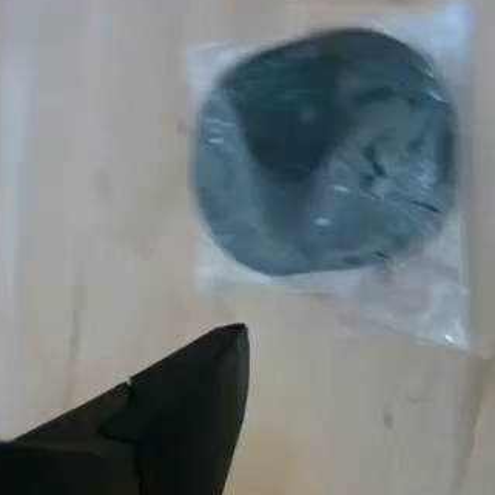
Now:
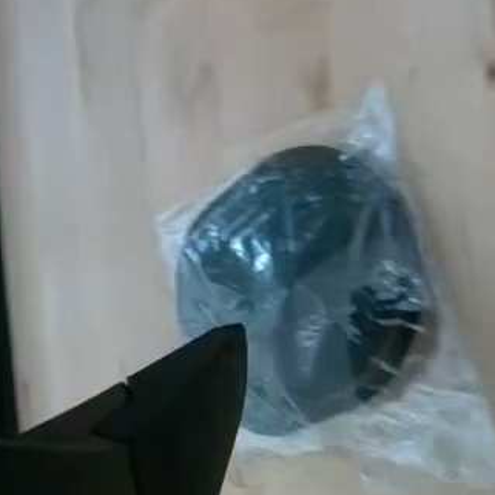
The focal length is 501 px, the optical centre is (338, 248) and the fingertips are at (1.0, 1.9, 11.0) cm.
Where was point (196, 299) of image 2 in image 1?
[216, 145]
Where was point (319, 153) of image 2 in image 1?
[385, 42]
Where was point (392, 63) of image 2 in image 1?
out of view
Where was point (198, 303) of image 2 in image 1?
[217, 148]
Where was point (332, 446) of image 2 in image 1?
[316, 293]
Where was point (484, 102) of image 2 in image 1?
out of view
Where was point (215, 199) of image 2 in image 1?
[263, 50]
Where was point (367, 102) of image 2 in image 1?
[446, 14]
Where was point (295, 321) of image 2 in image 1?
[317, 185]
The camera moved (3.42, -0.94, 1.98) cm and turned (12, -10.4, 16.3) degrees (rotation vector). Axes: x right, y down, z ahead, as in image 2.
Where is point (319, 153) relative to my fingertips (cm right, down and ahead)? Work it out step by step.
In image 1: (385, 42)
Lens distortion: small
Corrected for the turn = (385, 42) rotated by (-12, 10.4, -16.3) degrees = (429, 135)
Disparity in x = 429 - 319 = 110 px
Pixels from centre = 429 - 338 = 91 px
Depth = (focal length × move right - pixels from centre × move ahead) / disparity = (501 × 3.42 - 91 × 1.98) / 110 = (1713.42 - 180.18) / 110 = 1533.24 / 110 = 13.9 cm
Right of the camera = (x - centre x) × depth / focal length = (319 - 338) × 13.9 / 501 = -0.5 cm
Down from the camera = (y - centre y) × depth / focal length = (153 - 248) × 13.9 / 501 = -2.6 cm
From the fingertips = (right, down, depth) - fingertips = (-0.5, -2.6, 13.9) - (1.0, 1.9, 11.0) = (-1.5, -4.5, 2.9) cm
Between the fingers? no
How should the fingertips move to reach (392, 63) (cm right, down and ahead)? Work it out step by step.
In image 1: out of view, so can't triangulate
Depth ≈ 12.4 cm
Right of the camera = (x - centre x) × depth / focal length = (392 - 338) × 12.4 / 501 = 1.3 cm
Down from the camera = (y - centre y) × depth / focal length = (63 - 248) × 12.4 / 501 = -4.6 cm
From the fingertips = (right, down, depth) - fingertips = (1.3, -4.6, 12.4) - (1.0, 1.9, 11.0) = (0.3, -6.5, 1.4) cm
Between the fingers? no
